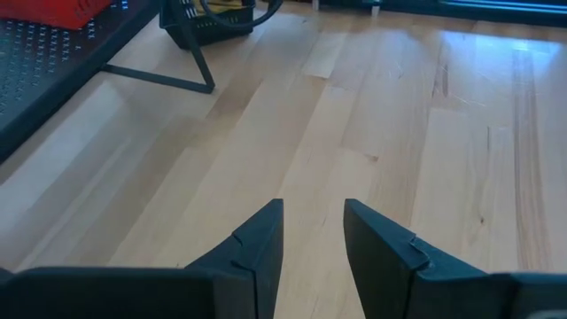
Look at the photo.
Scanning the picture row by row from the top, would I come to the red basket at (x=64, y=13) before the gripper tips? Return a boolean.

True.

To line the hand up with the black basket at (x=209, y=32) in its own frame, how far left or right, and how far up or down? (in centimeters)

Move the gripper 13.7 centimeters left and 9.6 centimeters up.

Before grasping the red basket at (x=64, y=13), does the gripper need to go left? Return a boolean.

True

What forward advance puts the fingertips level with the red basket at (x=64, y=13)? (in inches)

Still 7.6 inches.

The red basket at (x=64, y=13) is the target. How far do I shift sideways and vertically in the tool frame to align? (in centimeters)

The sideways and vertical offset from the gripper's axis to the red basket at (x=64, y=13) is 21.4 centimeters left and 9.5 centimeters up.

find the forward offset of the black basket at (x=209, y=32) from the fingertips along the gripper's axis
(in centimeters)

Estimated 41.6 centimeters.

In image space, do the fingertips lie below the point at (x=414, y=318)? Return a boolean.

False.

